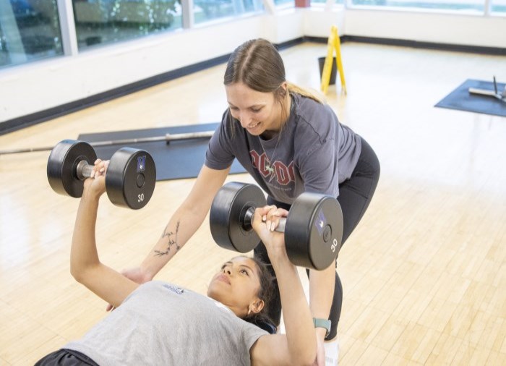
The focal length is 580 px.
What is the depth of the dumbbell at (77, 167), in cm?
156.8
